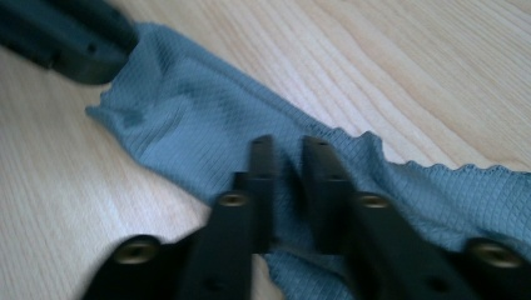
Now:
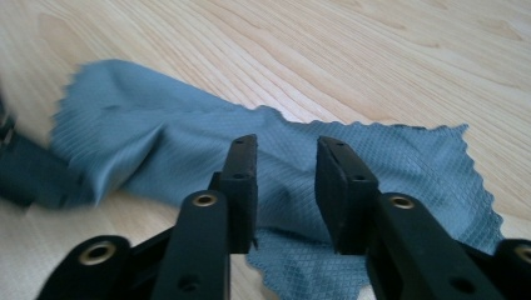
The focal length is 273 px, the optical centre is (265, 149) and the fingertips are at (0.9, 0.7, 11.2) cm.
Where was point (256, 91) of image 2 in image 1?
[333, 96]
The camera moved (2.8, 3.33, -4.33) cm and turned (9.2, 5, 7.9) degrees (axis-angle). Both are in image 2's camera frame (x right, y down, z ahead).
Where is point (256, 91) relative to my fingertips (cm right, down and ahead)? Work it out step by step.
In image 1: (333, 96)
Lens distortion: small
Corrected for the turn = (333, 96) rotated by (-9.2, -5, -7.9) degrees = (302, 134)
Disparity in x = 302 - 256 = 46 px
Pixels from centre = 302 - 265 = 37 px
Depth = (focal length * move right - pixels from centre * move ahead) / disparity = (273 * 2.8 - 37 * (-4.33)) / 46 = (764.4 - (-160.21)) / 46 = 924.61 / 46 = 20.1 cm
Right of the camera = (x - centre x) * depth / focal length = (256 - 265) * 20.1 / 273 = -0.7 cm
Down from the camera = (y - centre y) * depth / focal length = (91 - 149) * 20.1 / 273 = -4.3 cm
Offset = (right, down, depth) - fingertips = (-0.7, -4.3, 20.1) - (0.9, 0.7, 11.2) = (-1.6, -5.0, 8.9) cm
Between the fingers? no
